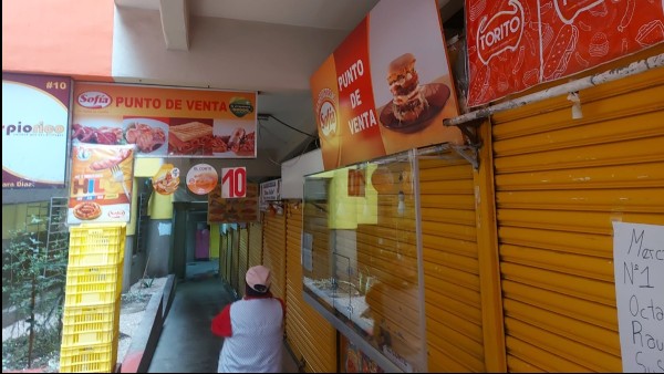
[request] The surface at (x=473, y=154) and the yellow plastic crate located at (x=91, y=324): distance?
[reply] 3.81 m
[request] Is the yellow plastic crate located at (x=91, y=324) further back in the scene than the surface at (x=545, y=76)? Write 1 for yes and 0 for no.
[reply] 0
[request] What's the as-the-crow-flies distance from the surface at (x=601, y=31) to the surface at (x=107, y=172)?
[reply] 4.53 m
[request] From where this photo was taken, how far away is the surface at (x=473, y=154)?
[reply] 4.68 m
[request] Which sits closer to the camera, the surface at (x=107, y=172) or the surface at (x=601, y=31), in this frame?
[reply] the surface at (x=601, y=31)
